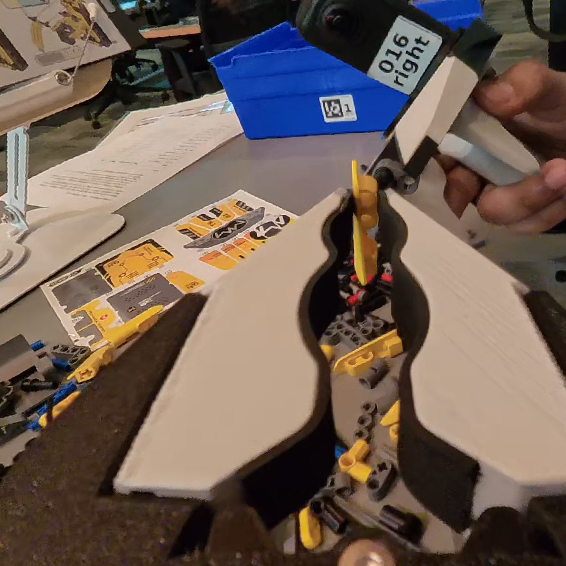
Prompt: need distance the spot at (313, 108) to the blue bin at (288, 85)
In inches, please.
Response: 1.5 in.

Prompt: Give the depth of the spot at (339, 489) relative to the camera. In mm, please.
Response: 218 mm.

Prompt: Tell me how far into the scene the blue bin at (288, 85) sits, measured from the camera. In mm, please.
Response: 569 mm.

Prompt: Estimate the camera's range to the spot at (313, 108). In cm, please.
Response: 57.5 cm.

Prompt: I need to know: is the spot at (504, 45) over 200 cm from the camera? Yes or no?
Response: Yes.

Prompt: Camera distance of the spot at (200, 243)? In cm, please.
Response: 44.8 cm.

